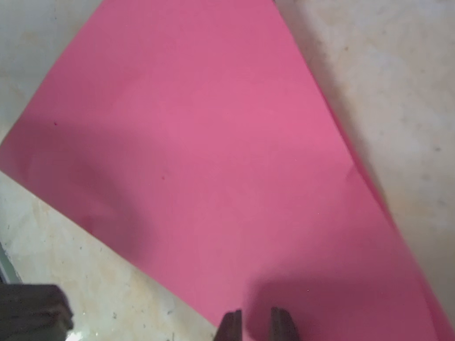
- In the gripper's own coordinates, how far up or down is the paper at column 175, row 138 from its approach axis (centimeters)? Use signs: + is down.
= -4.2
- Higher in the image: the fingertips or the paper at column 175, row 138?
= the paper at column 175, row 138
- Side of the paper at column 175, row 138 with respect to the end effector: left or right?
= left
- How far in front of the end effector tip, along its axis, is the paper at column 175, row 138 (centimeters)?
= 3.7
